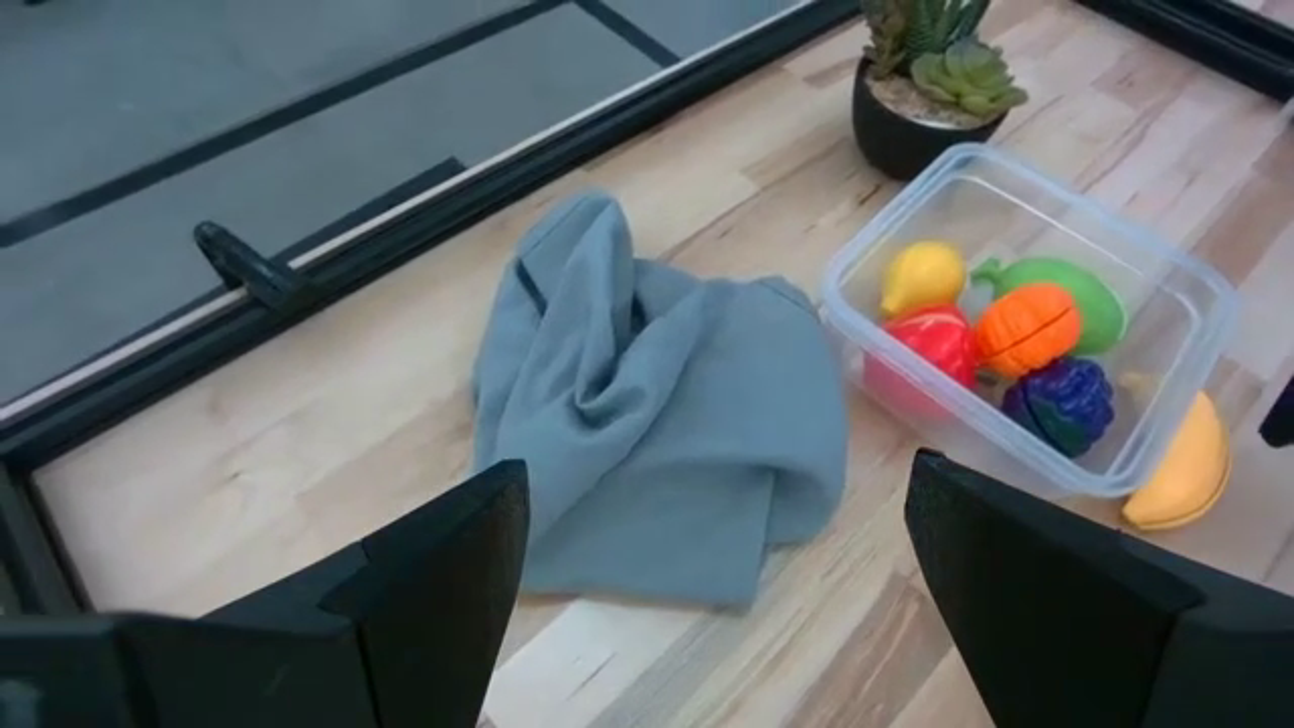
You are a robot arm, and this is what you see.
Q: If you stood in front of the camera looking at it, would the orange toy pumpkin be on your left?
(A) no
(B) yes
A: (B)
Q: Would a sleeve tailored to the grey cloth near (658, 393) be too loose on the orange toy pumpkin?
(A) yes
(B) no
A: (A)
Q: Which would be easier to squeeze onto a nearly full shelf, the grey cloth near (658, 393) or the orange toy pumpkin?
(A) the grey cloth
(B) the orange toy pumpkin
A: (B)
